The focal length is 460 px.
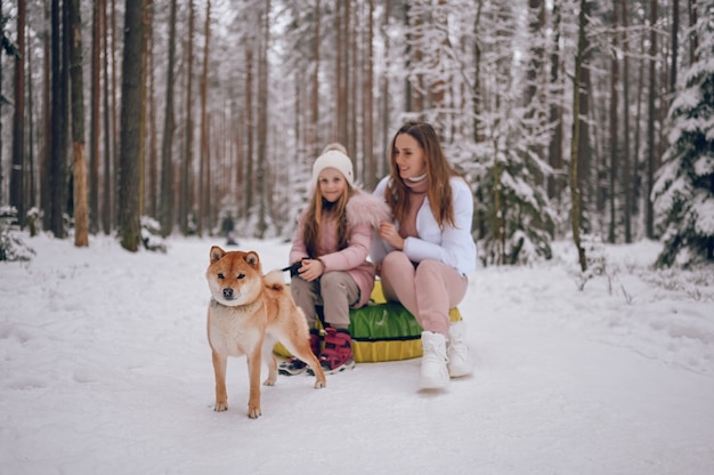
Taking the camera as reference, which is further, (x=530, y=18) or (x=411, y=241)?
(x=530, y=18)

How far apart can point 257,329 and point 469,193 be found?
2128 millimetres

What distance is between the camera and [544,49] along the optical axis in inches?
385

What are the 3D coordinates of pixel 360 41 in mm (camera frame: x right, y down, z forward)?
(190, -9325, 22016)

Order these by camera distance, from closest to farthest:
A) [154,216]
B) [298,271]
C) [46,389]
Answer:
[46,389], [298,271], [154,216]

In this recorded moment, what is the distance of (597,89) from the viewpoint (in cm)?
2558

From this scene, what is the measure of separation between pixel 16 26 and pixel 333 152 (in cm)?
1420

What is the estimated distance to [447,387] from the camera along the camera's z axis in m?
3.17

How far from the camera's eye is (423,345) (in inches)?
132

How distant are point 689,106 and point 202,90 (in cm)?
1778

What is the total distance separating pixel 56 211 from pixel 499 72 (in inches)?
432

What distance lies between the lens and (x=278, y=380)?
11.3ft

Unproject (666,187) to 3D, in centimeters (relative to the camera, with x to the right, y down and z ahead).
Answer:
(554, -89, 827)

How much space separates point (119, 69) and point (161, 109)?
6.78 meters

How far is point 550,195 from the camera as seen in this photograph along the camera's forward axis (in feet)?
55.5

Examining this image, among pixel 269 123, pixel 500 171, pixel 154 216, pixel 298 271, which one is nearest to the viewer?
pixel 298 271

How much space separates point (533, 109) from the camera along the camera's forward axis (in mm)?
10250

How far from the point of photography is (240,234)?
2744 cm

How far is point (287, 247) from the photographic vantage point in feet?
54.7

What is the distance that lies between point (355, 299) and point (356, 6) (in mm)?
19382

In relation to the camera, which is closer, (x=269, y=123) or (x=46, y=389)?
(x=46, y=389)

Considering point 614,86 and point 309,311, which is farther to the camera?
point 614,86

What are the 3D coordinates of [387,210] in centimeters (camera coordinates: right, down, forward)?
(26, -23, 402)
